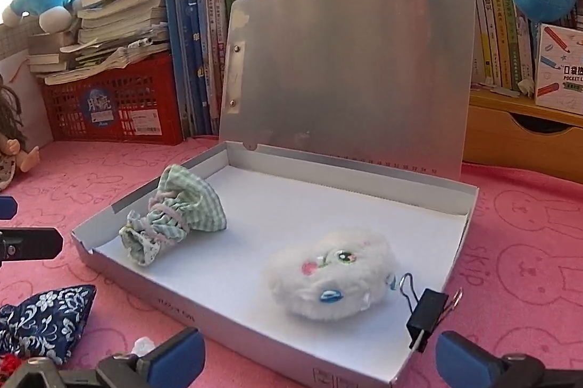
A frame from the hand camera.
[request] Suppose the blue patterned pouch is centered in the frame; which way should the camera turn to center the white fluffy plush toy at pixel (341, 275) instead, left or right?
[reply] right
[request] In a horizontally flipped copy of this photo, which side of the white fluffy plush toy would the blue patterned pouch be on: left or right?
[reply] right
